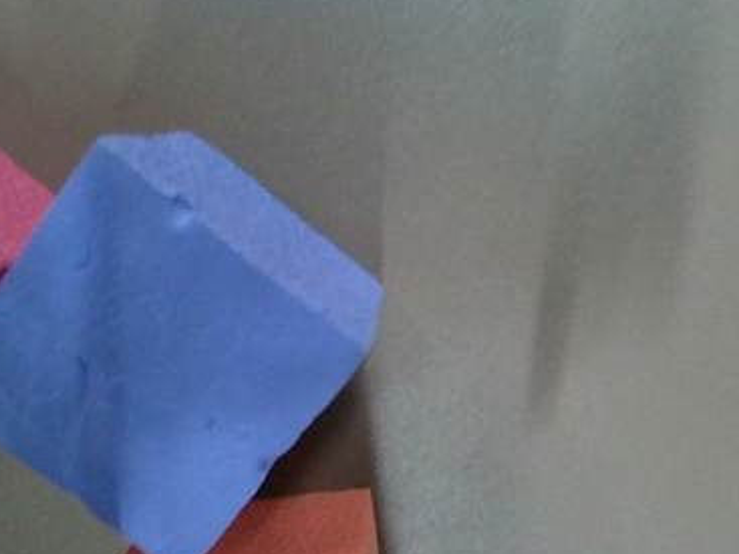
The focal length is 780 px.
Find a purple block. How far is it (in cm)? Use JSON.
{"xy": [156, 351], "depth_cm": 13.9}
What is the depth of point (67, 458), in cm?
14.5
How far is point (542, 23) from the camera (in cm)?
17.7
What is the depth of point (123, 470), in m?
0.145
